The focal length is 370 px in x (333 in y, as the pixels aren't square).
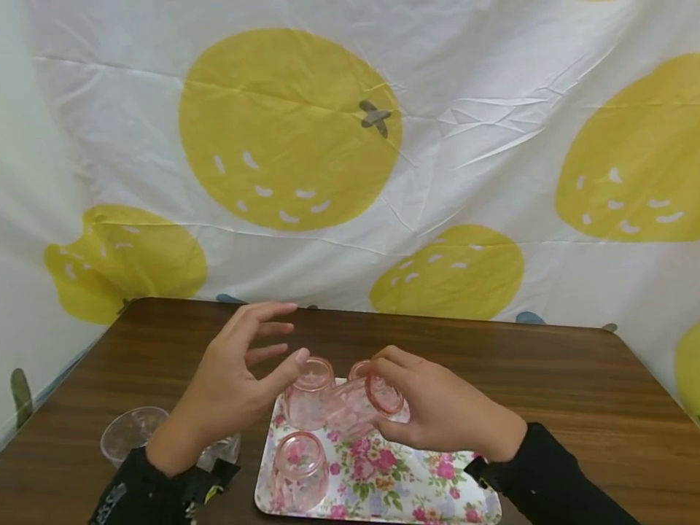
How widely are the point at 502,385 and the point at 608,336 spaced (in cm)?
32.2

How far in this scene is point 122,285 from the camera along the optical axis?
2.276ft

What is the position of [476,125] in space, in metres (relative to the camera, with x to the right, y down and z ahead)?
(0.181, -0.217, 0.540)

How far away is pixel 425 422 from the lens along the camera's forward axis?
36.2cm

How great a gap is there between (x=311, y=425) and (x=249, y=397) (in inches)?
10.29

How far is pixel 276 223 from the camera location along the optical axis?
2.110ft

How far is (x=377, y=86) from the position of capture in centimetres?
50.0

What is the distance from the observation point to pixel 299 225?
2.134 ft

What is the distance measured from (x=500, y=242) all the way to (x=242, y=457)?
0.557 metres

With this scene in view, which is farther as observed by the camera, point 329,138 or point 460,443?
point 329,138

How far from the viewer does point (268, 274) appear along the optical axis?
712 mm

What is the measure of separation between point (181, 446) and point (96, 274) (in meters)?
0.476

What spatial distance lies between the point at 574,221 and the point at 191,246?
0.689 meters

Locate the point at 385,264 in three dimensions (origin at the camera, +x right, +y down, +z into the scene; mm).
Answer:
(65, 5, 679)

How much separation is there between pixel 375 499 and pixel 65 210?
59.3 centimetres

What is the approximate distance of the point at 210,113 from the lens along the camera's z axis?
537mm

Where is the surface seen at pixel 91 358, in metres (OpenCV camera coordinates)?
(-0.425, 0.174, 0.610)

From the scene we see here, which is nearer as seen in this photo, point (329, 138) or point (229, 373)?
point (229, 373)

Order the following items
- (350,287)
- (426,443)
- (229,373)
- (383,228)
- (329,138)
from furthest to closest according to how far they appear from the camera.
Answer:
1. (350,287)
2. (383,228)
3. (329,138)
4. (426,443)
5. (229,373)

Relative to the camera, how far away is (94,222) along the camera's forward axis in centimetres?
58.7

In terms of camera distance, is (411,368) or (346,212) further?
(346,212)

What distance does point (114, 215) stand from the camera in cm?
59.0

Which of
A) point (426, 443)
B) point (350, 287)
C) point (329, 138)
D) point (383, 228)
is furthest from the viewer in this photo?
point (350, 287)
